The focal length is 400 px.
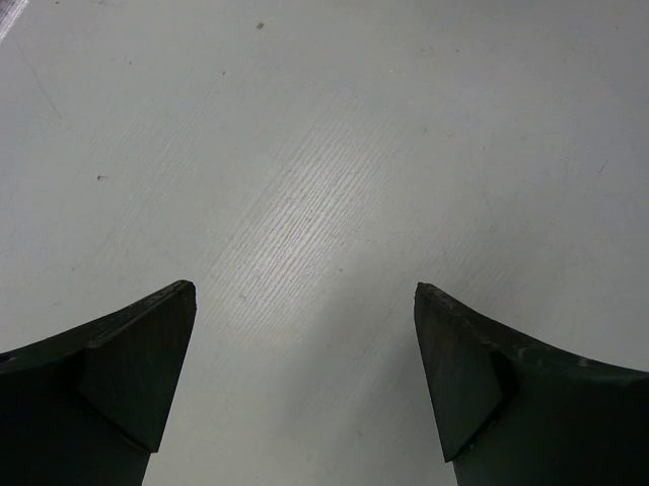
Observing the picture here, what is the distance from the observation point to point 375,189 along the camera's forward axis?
0.348 metres

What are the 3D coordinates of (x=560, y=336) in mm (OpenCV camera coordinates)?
(201, 74, 326)

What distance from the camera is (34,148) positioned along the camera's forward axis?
1.249 ft

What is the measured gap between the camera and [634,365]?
319 millimetres

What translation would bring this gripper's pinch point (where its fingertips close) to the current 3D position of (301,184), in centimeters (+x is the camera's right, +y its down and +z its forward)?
(-0.8, -7.2, 20.5)

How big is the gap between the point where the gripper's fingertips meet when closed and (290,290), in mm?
202

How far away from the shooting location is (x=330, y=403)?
1.114ft

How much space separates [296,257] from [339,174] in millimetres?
82

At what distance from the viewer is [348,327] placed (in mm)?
342

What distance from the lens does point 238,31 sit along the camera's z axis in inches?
14.54

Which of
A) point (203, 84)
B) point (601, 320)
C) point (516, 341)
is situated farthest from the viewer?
point (203, 84)

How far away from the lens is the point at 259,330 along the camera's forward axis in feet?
1.146

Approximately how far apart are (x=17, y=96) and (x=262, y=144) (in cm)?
25.1

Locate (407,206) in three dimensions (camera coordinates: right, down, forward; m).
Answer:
(0.078, -0.035, 0.344)

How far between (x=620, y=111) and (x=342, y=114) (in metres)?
0.235

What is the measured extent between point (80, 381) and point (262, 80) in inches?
13.24

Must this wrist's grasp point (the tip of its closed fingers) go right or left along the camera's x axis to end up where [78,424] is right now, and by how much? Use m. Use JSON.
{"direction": "left", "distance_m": 0.043}

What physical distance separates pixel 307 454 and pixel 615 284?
0.962 feet

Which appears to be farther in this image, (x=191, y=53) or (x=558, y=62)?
(x=191, y=53)

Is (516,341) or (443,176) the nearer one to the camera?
(516,341)

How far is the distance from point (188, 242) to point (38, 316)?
0.161 meters

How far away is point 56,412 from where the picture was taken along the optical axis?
2.86 inches

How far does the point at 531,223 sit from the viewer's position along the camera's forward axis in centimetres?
33.4

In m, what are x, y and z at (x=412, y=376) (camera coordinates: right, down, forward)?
(0.080, 0.109, 0.335)

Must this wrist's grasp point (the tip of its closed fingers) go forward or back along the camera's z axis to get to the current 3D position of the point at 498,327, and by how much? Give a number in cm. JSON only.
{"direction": "back", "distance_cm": 5.3}

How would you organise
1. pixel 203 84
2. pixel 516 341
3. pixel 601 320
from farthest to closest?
pixel 203 84 > pixel 601 320 > pixel 516 341
